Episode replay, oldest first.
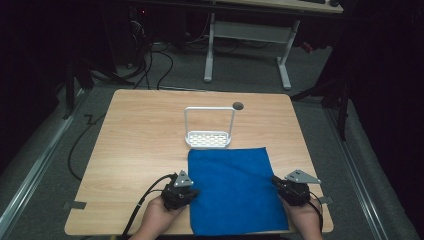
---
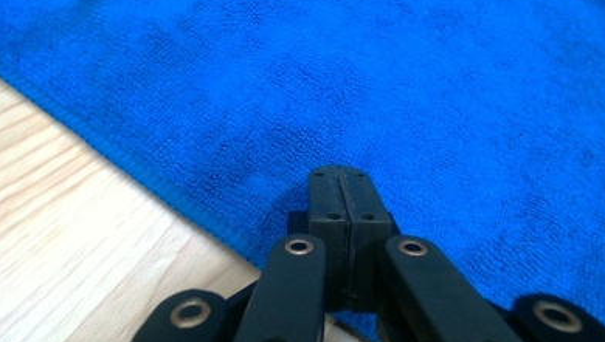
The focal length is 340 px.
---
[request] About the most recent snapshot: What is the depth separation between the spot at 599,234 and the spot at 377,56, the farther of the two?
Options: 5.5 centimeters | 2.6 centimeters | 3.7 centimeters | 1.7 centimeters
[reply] 3.7 centimeters
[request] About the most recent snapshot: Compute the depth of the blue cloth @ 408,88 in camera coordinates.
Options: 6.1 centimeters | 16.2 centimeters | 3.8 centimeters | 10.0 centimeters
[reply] 16.2 centimeters
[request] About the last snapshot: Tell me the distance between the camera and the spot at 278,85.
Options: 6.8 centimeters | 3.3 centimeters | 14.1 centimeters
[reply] 14.1 centimeters
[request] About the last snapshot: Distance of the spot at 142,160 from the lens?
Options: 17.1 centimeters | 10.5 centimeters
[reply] 10.5 centimeters
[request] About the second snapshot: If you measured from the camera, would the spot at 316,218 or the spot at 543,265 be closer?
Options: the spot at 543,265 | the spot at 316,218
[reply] the spot at 316,218
